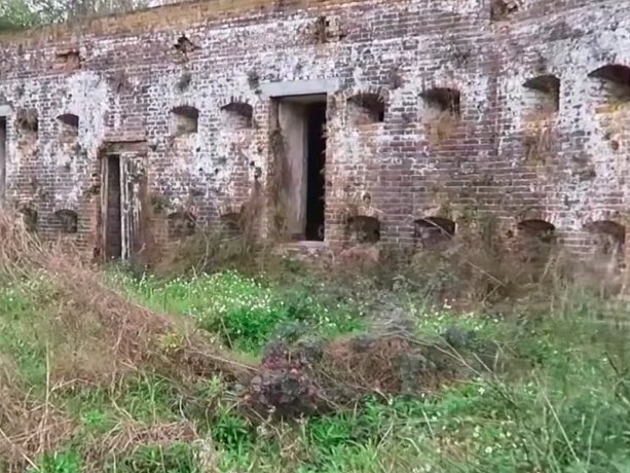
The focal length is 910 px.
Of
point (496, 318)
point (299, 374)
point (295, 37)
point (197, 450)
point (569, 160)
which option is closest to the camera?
point (197, 450)

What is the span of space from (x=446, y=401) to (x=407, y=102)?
6.24 meters

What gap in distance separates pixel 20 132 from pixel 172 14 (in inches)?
150

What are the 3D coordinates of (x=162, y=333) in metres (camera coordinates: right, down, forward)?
(-1.14, 0.73, 6.82)

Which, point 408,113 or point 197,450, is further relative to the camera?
point 408,113

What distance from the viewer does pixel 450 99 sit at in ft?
36.9

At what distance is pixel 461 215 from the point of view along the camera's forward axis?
35.5 ft

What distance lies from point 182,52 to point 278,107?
1.99 metres

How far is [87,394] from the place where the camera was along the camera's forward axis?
19.4 ft

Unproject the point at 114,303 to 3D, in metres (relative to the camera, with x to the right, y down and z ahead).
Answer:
(-1.52, 0.51, 6.89)

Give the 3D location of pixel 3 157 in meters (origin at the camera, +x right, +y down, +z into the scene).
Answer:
(-5.75, -1.45, 16.83)

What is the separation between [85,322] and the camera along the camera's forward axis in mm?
6607

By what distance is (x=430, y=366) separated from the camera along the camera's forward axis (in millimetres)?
6521

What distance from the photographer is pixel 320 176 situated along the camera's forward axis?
13.6 metres

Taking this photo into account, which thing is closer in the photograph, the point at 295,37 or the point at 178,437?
the point at 178,437

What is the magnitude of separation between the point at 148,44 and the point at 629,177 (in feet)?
26.2

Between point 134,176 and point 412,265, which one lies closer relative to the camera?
point 412,265

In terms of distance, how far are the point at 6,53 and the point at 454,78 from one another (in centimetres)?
876

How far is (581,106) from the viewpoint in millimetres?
9847

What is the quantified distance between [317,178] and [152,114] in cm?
278

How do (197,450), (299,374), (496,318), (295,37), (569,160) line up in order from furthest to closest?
(295,37) > (569,160) > (496,318) > (299,374) > (197,450)

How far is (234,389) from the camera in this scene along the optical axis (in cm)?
632

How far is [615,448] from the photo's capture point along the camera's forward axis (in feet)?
12.0
